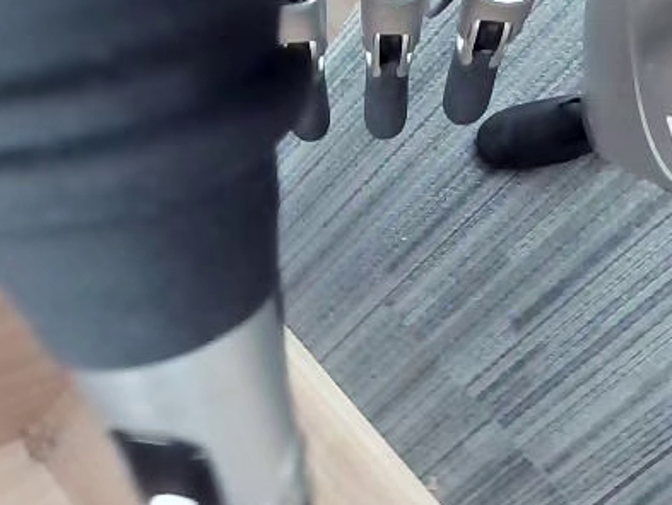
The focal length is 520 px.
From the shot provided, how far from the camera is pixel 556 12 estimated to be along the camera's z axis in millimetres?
551

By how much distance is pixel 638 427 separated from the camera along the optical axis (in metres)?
0.551

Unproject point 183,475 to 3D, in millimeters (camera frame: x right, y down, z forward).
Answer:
(-17, 24, 56)

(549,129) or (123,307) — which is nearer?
(123,307)

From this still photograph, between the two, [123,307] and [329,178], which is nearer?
[123,307]

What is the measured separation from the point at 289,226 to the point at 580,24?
0.394 m

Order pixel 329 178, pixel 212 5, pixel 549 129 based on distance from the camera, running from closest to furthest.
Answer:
pixel 212 5 → pixel 549 129 → pixel 329 178

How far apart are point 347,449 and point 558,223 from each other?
0.341 m

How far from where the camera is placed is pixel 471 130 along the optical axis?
0.589m

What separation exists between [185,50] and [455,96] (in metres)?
0.156

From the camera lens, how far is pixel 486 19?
0.133m

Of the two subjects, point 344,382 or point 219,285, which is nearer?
point 219,285

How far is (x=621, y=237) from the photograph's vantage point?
1.802 ft

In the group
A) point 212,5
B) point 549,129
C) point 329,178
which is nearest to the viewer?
point 212,5

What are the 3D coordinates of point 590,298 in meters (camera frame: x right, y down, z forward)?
(0.274, 0.050, 0.560)

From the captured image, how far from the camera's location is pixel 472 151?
589 millimetres

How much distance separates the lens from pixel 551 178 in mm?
566

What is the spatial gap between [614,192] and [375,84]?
46.9 centimetres

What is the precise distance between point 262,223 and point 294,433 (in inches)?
1.23

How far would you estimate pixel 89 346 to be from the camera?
4.8 centimetres

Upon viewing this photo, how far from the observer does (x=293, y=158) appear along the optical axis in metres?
0.652

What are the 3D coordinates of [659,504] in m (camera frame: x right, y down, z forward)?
(0.339, 0.264, 0.547)

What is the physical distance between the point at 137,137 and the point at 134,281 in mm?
13
